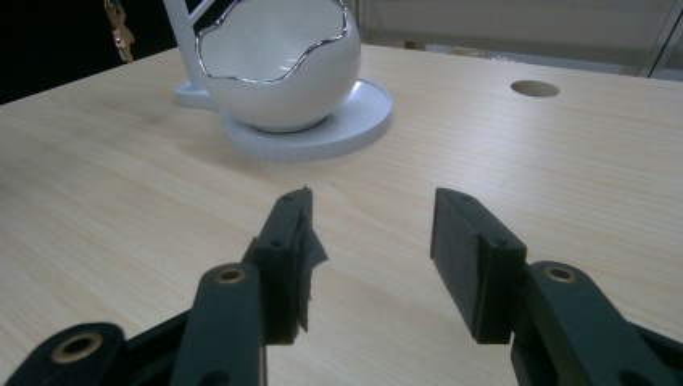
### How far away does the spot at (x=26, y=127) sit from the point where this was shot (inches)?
14.5

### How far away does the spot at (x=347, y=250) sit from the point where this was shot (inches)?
8.4

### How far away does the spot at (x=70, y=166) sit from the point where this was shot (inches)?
12.0

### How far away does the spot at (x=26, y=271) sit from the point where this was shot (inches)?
8.4

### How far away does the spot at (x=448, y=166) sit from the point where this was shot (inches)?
10.9

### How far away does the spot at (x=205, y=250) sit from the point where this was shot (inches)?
8.6

